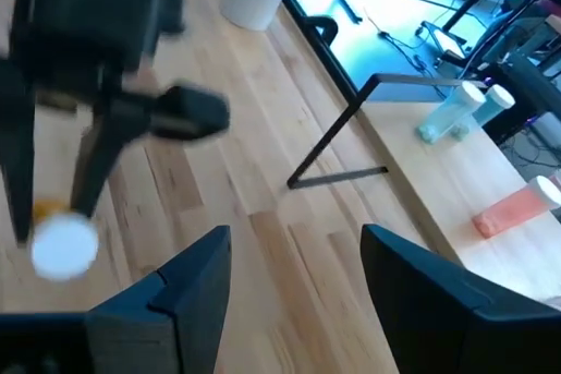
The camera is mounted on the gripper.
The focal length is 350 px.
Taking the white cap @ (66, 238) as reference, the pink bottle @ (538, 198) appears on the right side in the photo.
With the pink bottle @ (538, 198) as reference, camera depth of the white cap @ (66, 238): closer.
